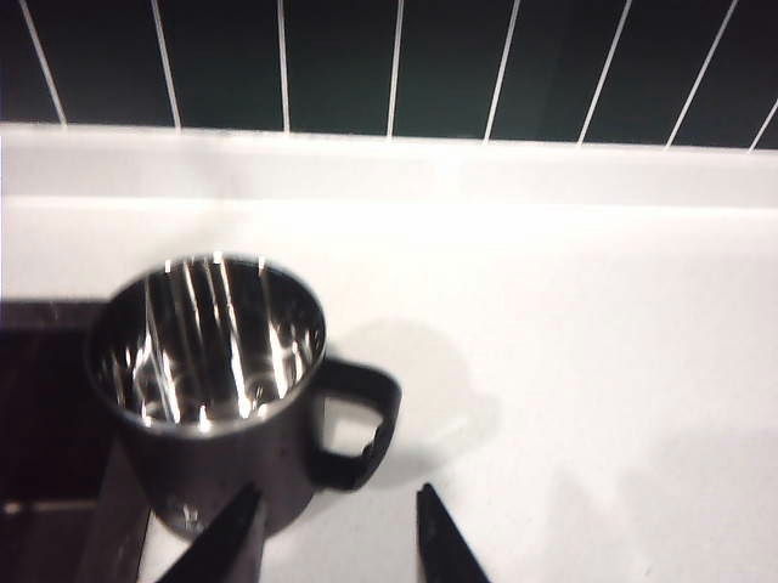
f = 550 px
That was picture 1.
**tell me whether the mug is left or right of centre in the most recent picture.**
Left.

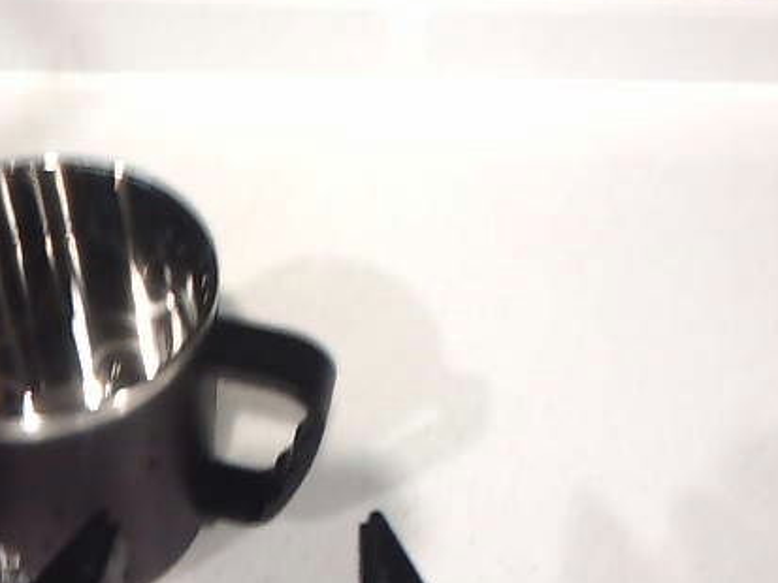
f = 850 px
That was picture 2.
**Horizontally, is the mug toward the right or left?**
Left.

